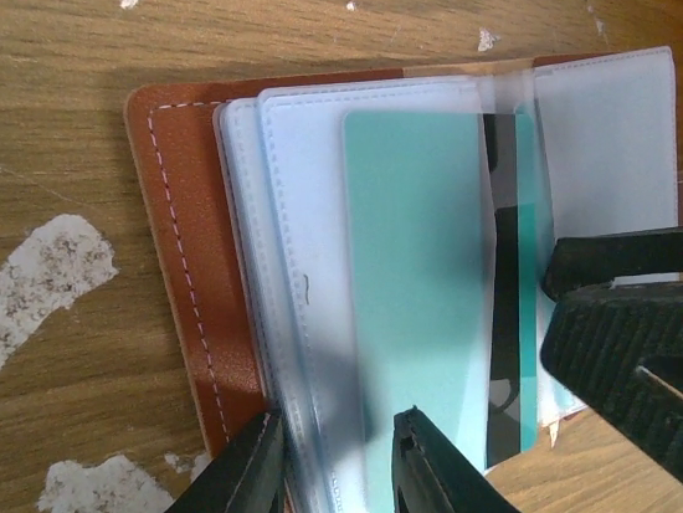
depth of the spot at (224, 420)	8.8 centimetres
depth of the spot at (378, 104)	9.5 centimetres
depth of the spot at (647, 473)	18.4 centimetres
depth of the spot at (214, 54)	8.9 centimetres
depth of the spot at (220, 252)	8.4 centimetres
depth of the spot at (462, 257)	10.9 centimetres
